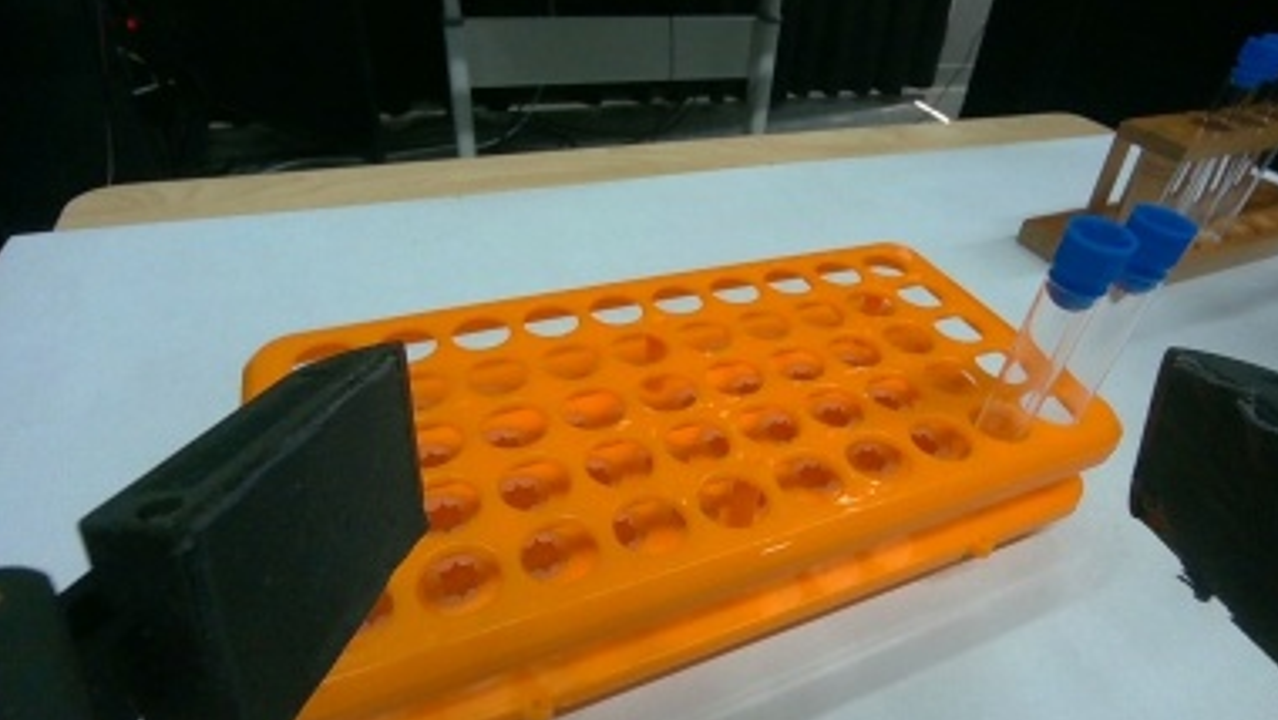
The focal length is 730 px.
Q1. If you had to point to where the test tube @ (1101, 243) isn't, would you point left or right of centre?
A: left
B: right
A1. A

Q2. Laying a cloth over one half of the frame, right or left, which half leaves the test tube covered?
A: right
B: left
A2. A

